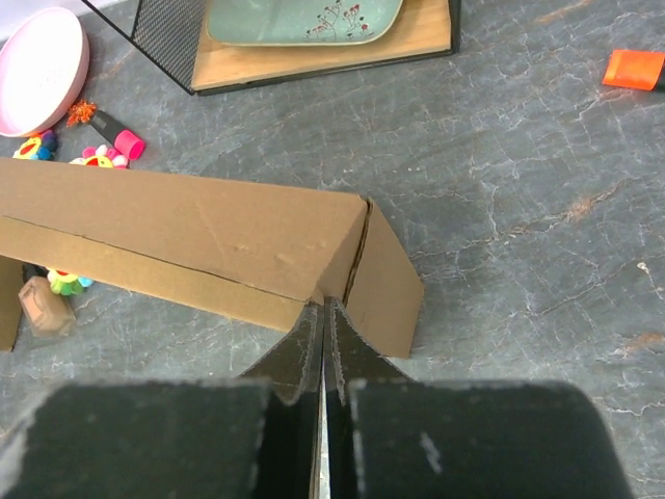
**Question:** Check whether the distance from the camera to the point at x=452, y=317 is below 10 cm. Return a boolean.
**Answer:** False

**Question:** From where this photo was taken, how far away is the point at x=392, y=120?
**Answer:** Approx. 37.2 cm

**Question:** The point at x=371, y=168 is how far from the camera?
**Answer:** Approx. 37.0 cm

